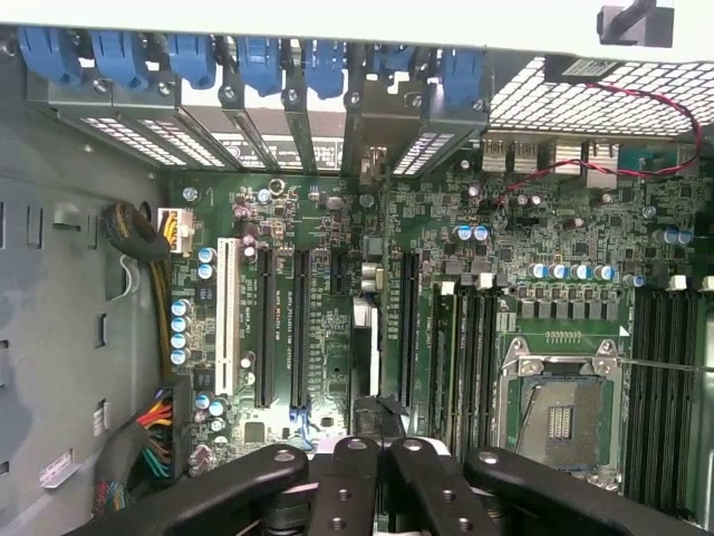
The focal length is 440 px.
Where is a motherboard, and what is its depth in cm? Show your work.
Position in the image: (486, 351)
Endpoints: (172, 308), (641, 327)
Size in pixels = sqrt((641 - 172)^2 + (327 - 308)^2) = 469 px
Real size: about 27.5 cm
Distance = focal length * real size / size in pixels = 440 * 27.5 / 469 = 25.8 cm
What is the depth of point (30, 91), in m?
0.137
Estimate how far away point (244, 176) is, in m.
0.250
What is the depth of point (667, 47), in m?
0.107
